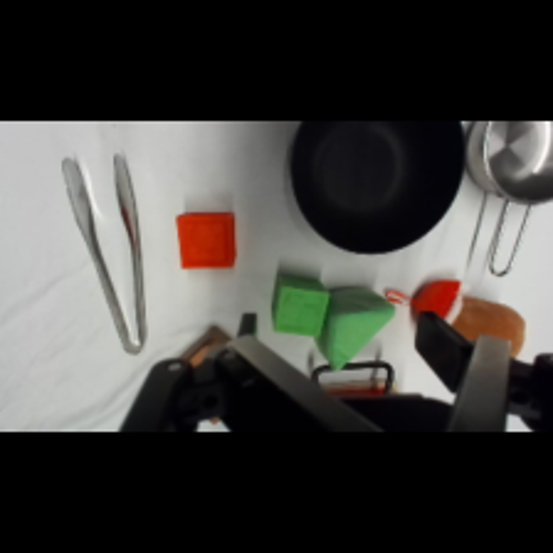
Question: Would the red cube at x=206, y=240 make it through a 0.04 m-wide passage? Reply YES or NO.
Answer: NO.

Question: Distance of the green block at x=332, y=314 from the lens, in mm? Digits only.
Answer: 338

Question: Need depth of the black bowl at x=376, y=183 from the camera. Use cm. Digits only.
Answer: 36.0

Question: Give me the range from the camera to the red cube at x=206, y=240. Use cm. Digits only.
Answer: 31.6

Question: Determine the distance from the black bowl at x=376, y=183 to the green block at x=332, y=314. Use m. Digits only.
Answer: 0.168

